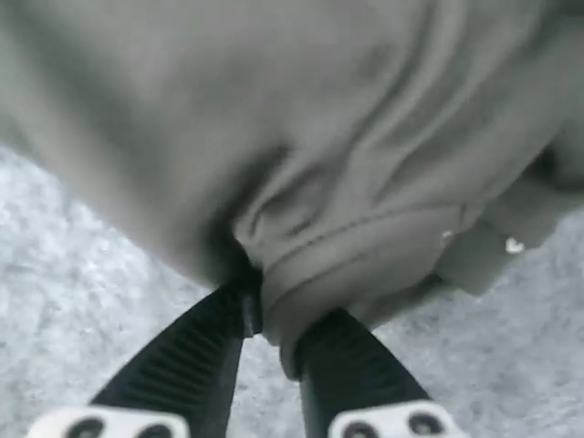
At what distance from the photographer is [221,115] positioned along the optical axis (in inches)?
3.88

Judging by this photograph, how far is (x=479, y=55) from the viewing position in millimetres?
93

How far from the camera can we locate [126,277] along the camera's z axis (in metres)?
0.125

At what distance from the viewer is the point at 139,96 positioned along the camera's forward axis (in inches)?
3.79

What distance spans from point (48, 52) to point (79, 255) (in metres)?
0.057

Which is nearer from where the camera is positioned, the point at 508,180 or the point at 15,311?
the point at 508,180

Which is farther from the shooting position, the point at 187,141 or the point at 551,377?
the point at 551,377

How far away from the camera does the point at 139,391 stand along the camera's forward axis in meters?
0.081

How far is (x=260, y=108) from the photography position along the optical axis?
3.86 inches

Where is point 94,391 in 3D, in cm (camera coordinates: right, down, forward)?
(-7.3, 6.1, 14.7)

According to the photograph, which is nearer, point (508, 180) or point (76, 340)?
point (508, 180)

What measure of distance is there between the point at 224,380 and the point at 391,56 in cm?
8.3

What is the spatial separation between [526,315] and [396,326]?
0.040 metres

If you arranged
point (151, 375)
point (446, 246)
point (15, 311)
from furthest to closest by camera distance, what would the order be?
point (15, 311)
point (446, 246)
point (151, 375)

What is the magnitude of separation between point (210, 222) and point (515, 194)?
7.9cm

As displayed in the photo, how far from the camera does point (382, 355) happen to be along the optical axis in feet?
0.312

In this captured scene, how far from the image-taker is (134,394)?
0.263 feet

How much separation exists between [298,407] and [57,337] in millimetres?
86

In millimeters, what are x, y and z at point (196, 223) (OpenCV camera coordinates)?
(-28, 1, 110)

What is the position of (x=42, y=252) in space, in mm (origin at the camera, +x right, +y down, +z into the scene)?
(-76, 10, 121)

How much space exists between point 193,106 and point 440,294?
8.5 centimetres

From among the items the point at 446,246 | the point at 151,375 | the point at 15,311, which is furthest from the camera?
the point at 15,311

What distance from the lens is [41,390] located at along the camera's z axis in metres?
0.147
